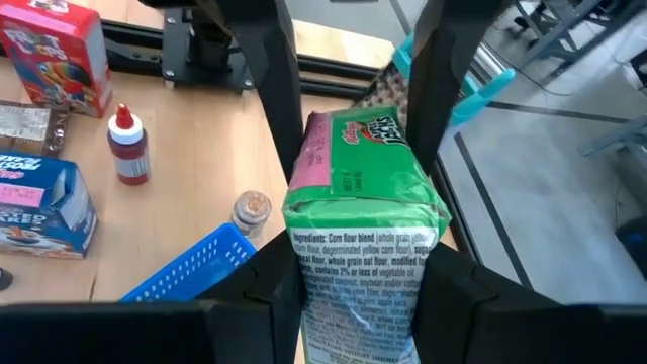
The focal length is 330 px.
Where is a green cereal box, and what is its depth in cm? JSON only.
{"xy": [367, 215], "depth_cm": 7.8}
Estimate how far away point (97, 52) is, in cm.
34.5
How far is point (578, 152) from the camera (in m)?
2.582
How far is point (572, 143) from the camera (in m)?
2.622
